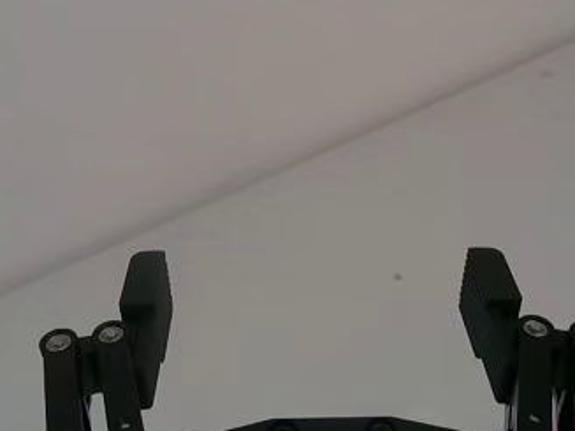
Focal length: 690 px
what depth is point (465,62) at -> 60.1 cm
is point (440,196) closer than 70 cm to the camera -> Yep
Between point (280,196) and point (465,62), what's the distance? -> 21.9 cm
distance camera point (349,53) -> 54.2 cm
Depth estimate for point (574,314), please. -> 34.7 cm
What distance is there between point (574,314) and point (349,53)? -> 28.0 cm
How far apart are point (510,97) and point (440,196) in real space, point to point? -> 14.5 cm
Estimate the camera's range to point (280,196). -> 51.4 cm
